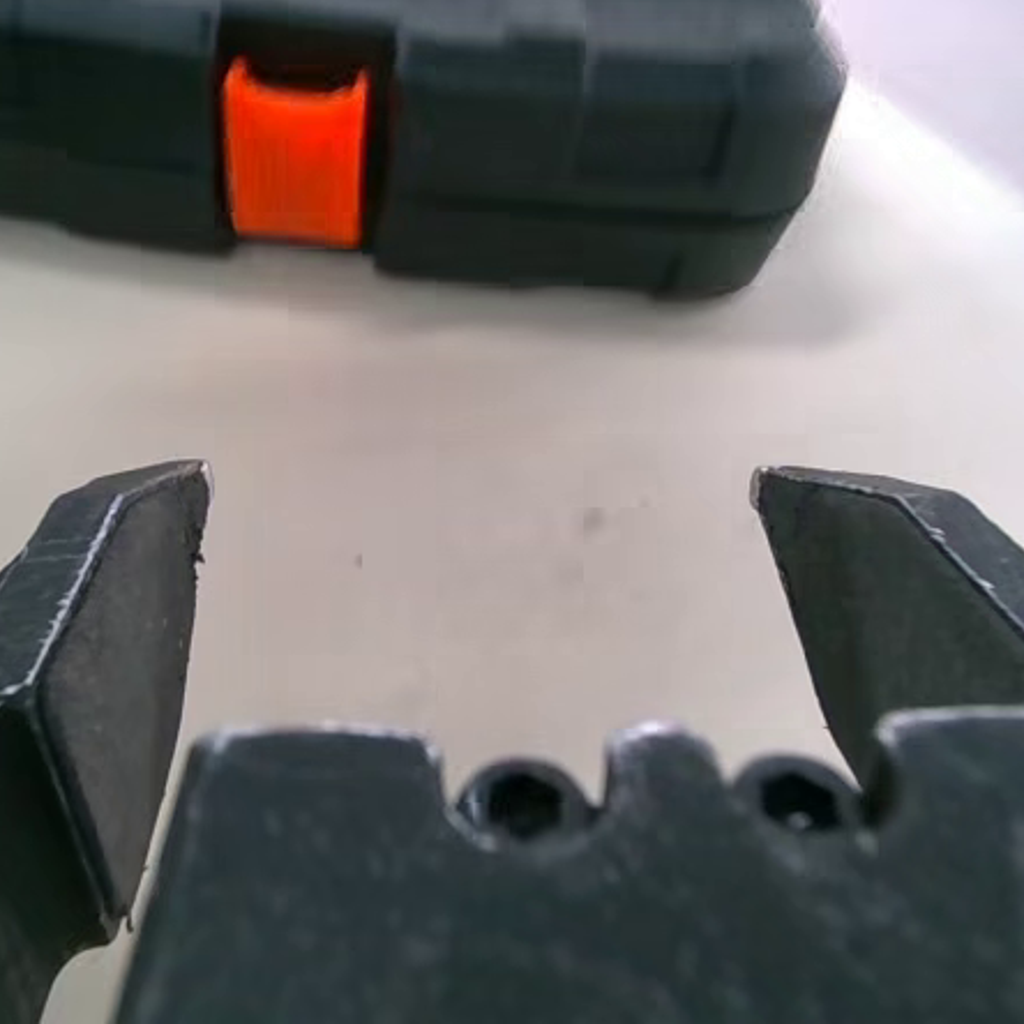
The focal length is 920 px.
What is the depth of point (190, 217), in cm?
20.1
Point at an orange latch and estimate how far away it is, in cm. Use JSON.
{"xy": [294, 141], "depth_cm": 18.4}
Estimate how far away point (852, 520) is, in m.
0.09
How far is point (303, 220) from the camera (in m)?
0.20
